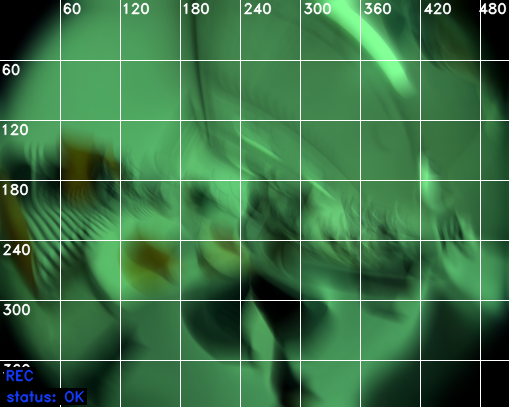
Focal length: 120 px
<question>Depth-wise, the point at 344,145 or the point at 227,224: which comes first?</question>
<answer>The point at 344,145</answer>
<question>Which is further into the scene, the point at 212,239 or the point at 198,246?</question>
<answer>The point at 212,239</answer>
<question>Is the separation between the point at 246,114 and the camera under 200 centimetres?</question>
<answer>No</answer>
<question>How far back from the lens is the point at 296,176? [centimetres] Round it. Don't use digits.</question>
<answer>Four hundred seventy-eight centimetres</answer>
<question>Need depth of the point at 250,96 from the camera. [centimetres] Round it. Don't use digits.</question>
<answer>Two hundred one centimetres</answer>
